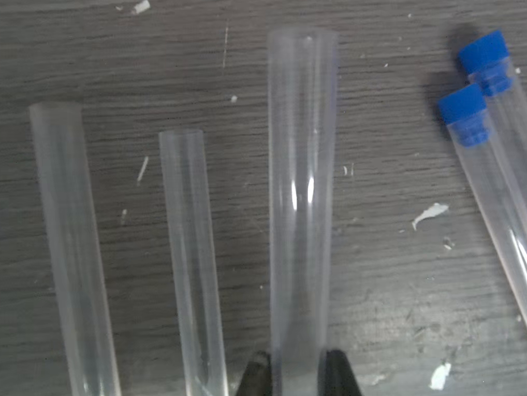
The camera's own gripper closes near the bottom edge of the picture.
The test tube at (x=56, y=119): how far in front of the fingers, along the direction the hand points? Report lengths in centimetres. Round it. 6
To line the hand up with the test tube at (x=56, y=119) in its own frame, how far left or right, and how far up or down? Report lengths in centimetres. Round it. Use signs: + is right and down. -9, -5
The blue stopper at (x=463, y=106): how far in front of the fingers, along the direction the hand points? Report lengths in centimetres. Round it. 6
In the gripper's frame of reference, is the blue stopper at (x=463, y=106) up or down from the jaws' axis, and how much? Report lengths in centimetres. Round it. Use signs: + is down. -5
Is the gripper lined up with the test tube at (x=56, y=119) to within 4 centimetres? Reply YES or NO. NO
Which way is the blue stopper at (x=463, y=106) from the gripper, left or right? right
